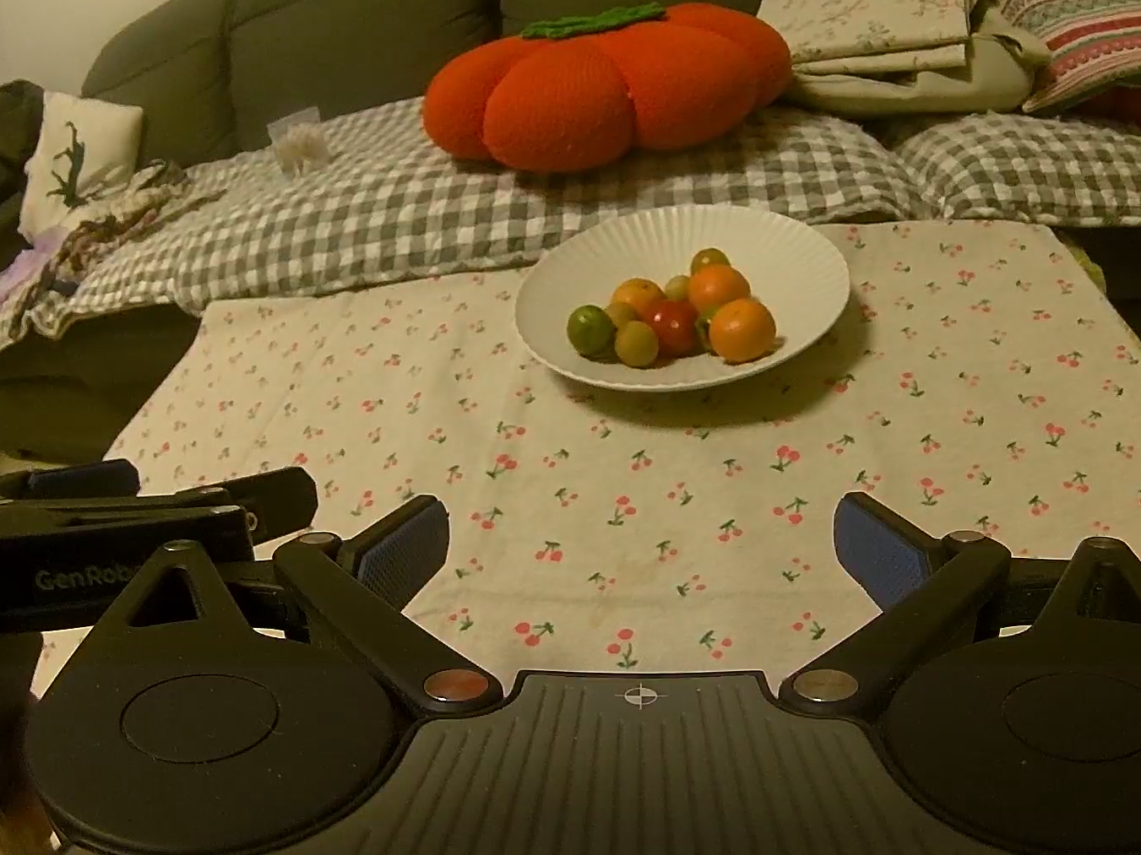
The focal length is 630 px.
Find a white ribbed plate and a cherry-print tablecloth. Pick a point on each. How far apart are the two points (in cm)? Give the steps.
White ribbed plate: at (778, 248), depth ≈ 43.0 cm
Cherry-print tablecloth: at (980, 408), depth ≈ 31.6 cm
Gap across the image ≈ 14.0 cm
Depth gap = 43.0 − 31.6 = 11.4 cm
Straight-line distance = √(gap across the image² + depth gap²) = √(14.0² + 11.4²) = 18.1 cm
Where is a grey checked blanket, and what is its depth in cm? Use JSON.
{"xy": [389, 189], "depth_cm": 55.4}
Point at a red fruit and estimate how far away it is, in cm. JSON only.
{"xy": [672, 326], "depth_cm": 37.2}
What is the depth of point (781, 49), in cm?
54.4
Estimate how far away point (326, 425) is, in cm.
39.2
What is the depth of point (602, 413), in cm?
36.1
